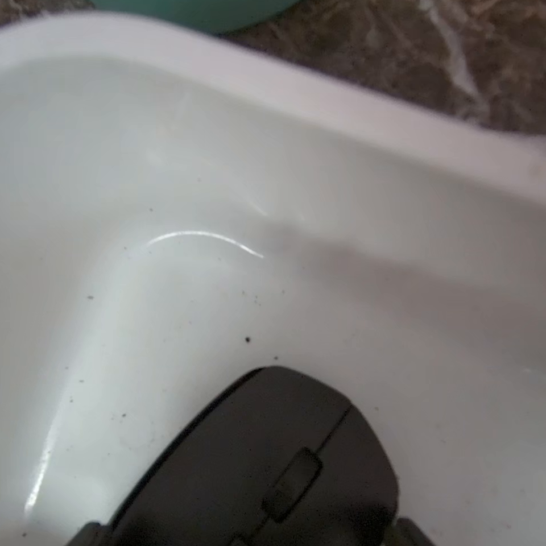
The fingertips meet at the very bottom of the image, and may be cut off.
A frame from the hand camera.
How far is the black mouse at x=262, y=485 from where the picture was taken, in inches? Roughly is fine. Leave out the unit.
4
